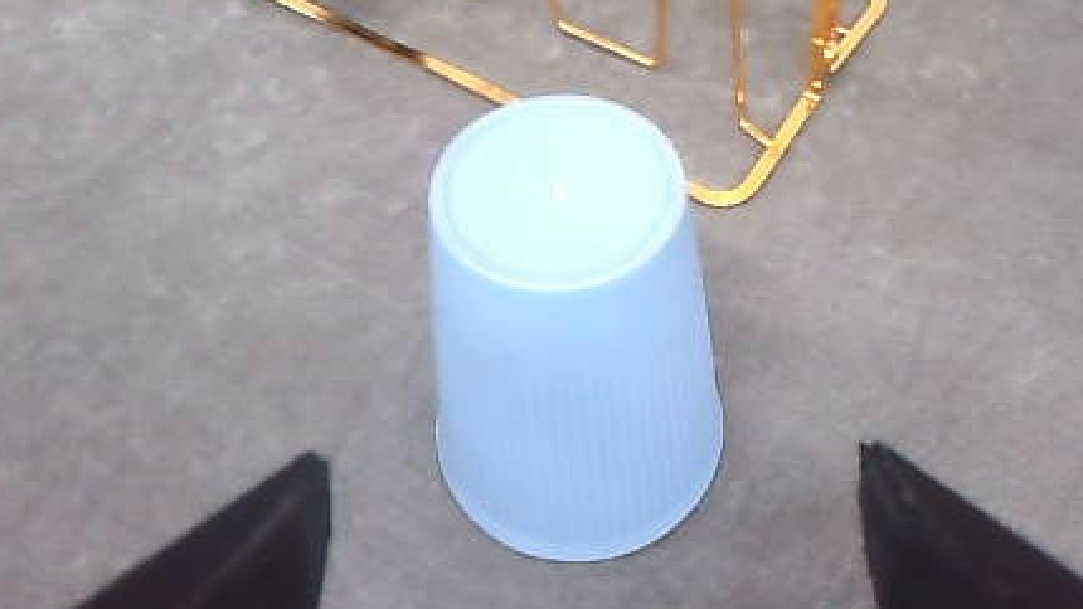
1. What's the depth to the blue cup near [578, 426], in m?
0.264
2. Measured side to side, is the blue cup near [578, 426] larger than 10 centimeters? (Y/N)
N
